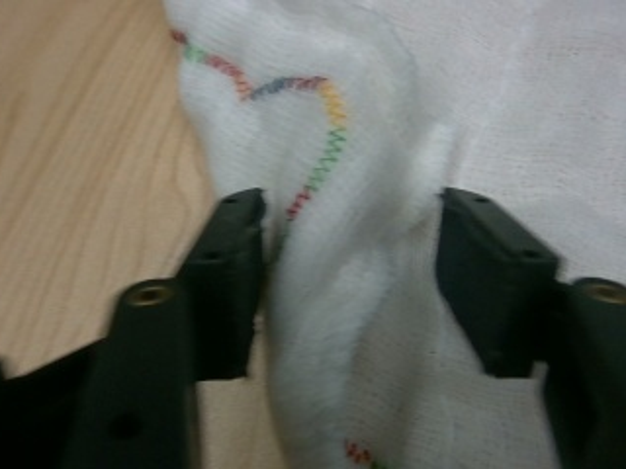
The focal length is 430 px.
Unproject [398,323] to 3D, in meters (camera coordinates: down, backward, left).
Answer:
(0.021, -0.100, -0.020)

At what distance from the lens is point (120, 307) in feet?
0.22

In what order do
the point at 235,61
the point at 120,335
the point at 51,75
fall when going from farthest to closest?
the point at 51,75 → the point at 235,61 → the point at 120,335

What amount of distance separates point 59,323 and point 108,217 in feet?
0.11

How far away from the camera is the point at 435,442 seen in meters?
0.10

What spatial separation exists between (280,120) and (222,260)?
0.160ft

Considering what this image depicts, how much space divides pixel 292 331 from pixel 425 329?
3.5cm

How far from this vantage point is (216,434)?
0.340 ft

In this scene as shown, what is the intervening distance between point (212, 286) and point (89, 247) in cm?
7.3

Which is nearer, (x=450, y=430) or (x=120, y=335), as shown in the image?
(x=120, y=335)

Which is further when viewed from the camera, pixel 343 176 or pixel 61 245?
pixel 61 245

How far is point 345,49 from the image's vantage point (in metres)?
0.10

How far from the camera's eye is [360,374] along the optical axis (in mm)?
95

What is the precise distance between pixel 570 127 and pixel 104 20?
16.3cm

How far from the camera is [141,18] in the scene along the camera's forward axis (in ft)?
0.51

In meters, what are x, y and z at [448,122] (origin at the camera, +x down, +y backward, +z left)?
(-0.033, -0.122, -0.039)

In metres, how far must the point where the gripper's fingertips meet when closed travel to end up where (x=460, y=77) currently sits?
0.06

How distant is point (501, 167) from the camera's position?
11.7 centimetres

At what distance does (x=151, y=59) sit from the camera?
0.15m

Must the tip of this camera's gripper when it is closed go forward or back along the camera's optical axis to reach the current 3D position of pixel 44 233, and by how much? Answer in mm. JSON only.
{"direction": "forward", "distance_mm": 19}

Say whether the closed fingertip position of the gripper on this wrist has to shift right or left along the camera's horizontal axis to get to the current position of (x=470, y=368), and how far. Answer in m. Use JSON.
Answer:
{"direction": "right", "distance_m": 0.025}

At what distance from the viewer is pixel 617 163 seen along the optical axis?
112 millimetres

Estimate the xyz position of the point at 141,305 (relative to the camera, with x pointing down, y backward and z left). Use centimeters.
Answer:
(1.1, -6.8, 2.7)

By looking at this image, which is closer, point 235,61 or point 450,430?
point 450,430

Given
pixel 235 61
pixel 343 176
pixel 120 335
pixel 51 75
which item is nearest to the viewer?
pixel 120 335

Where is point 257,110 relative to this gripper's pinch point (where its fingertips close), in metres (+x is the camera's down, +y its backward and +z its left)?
(-0.035, -0.003, 0.027)

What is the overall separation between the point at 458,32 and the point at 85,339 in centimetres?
14.3
